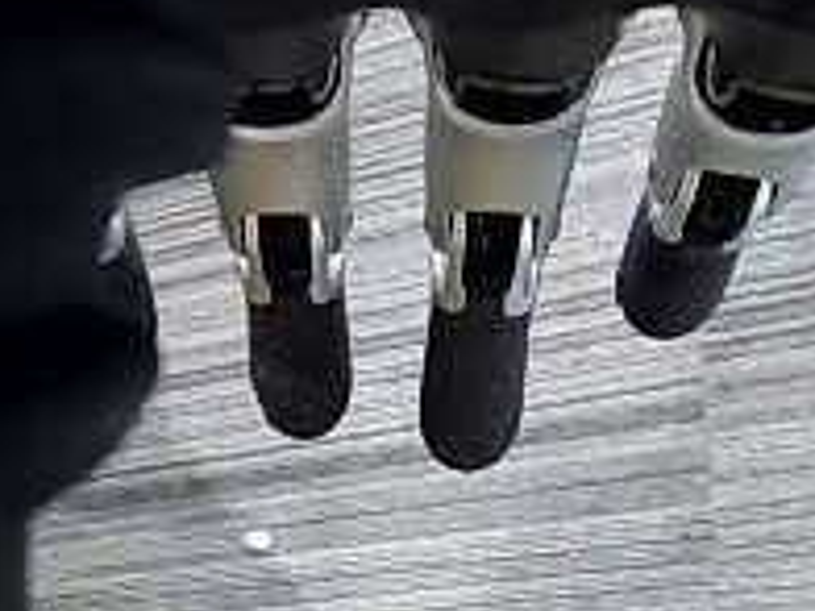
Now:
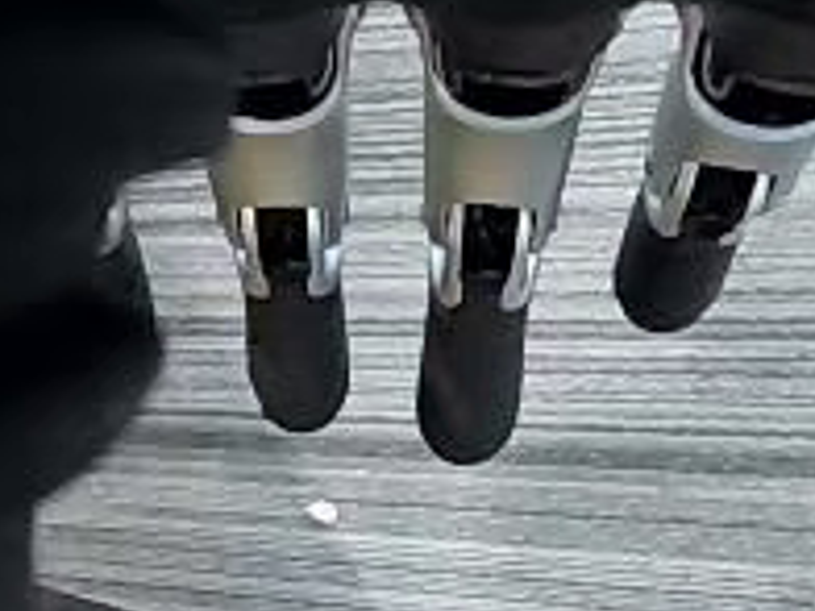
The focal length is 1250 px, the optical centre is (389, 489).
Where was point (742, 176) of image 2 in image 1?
on the gripper
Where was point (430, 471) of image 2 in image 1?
[361, 483]
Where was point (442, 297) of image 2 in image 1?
on the gripper
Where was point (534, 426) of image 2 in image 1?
hidden
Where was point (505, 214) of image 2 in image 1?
on the gripper
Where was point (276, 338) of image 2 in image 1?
on the gripper
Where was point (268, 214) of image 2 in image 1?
on the gripper
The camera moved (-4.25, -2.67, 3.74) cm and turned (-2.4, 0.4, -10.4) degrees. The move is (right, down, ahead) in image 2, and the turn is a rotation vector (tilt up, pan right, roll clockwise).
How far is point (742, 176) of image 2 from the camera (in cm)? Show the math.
Match in image 1: it moves with the camera, so can't triangulate
Depth by eye ≈ 15.1 cm
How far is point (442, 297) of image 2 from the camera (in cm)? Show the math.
Match in image 1: it moves with the camera, so can't triangulate
Depth by eye ≈ 17.5 cm
